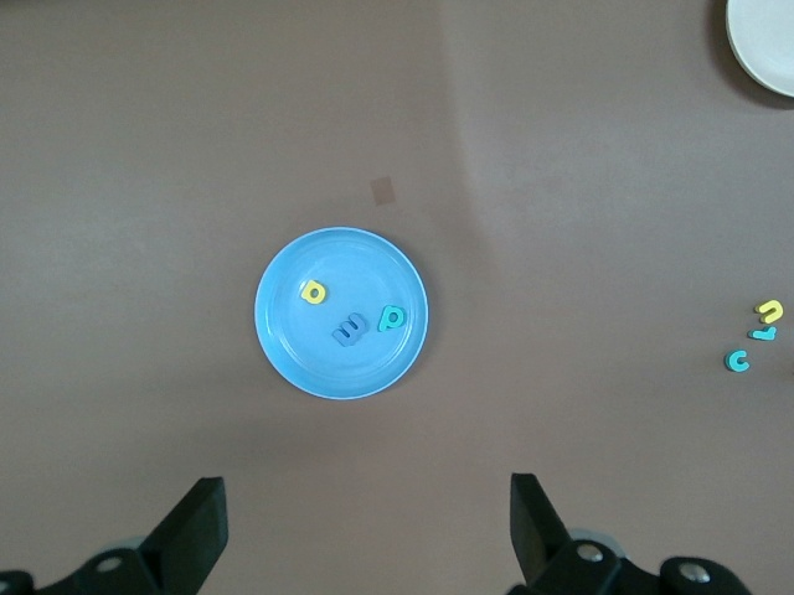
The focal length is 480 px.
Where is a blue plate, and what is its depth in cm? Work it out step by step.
Location: (298, 361)
Opposite edges: (254, 313), (428, 313)
Size in the image = 428 - 254 = 174 px
Real size ≈ 19.9 cm
Distance = focal length · real size / size in the image = 480 · 19.9 / 174 = 54.9 cm
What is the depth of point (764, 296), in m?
0.559
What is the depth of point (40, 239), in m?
0.571
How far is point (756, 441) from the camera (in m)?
0.573
